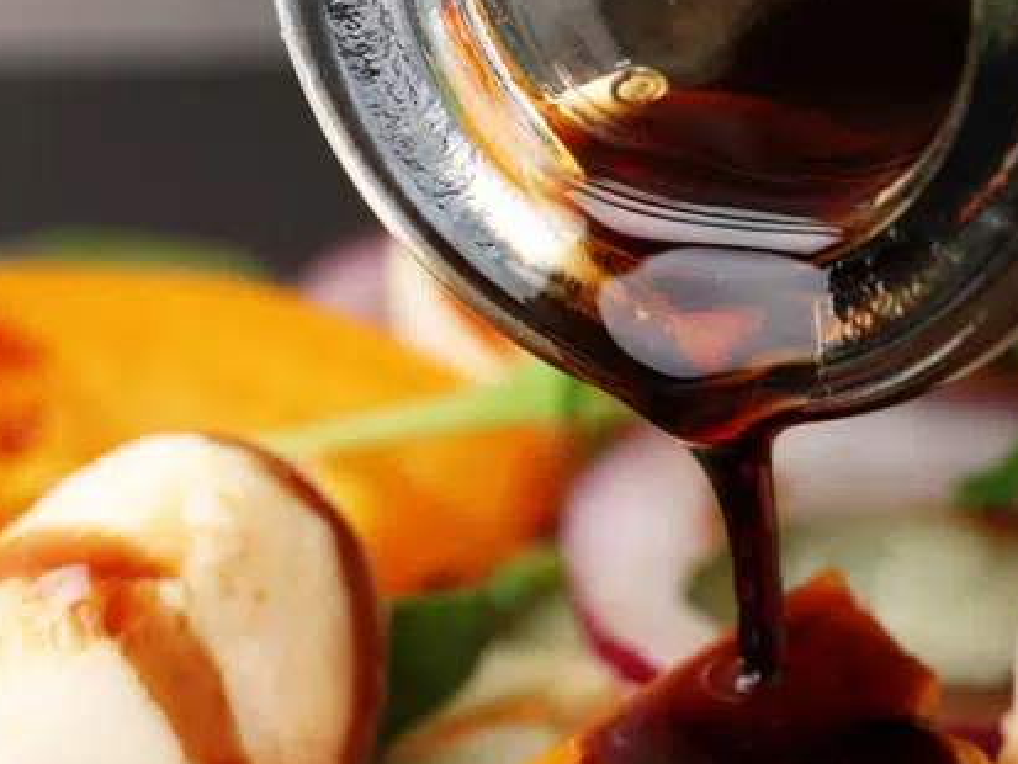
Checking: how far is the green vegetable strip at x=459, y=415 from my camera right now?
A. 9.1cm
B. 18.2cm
B

